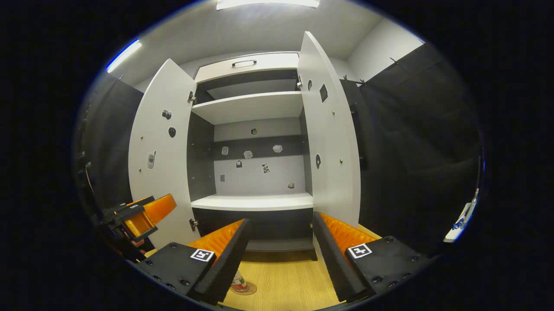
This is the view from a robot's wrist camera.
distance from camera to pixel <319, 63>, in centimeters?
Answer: The depth is 24.6 cm.
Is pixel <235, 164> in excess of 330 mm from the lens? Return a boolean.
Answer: True
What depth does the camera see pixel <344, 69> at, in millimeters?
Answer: The depth is 1537 mm.
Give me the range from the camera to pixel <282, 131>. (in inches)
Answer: Depth: 30.4 in.
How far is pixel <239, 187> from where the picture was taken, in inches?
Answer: Estimated at 29.9 in.
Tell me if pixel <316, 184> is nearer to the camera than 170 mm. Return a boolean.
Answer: False
